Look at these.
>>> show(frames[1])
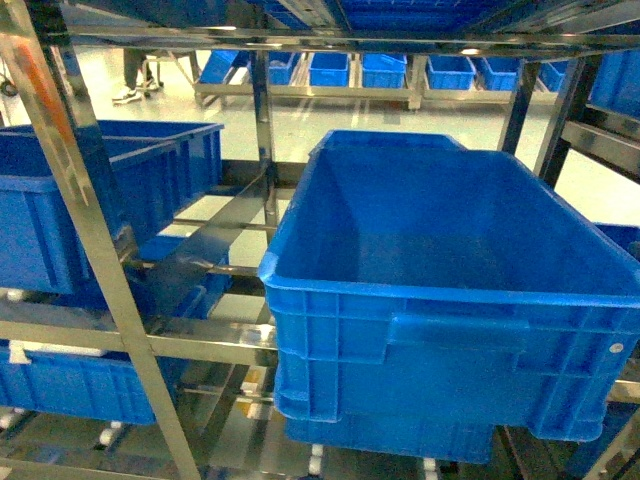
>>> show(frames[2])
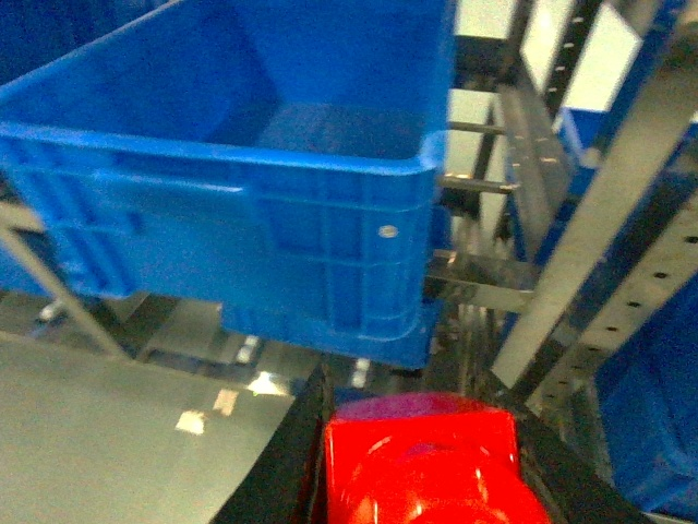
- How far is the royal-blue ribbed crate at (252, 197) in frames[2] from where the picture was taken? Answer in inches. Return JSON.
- {"estimate_in": 10.3}
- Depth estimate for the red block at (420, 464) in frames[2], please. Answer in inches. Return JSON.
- {"estimate_in": 2.6}
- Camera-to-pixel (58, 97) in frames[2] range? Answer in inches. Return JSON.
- {"estimate_in": 13.9}
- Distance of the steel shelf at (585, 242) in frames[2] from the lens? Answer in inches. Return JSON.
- {"estimate_in": 13.7}
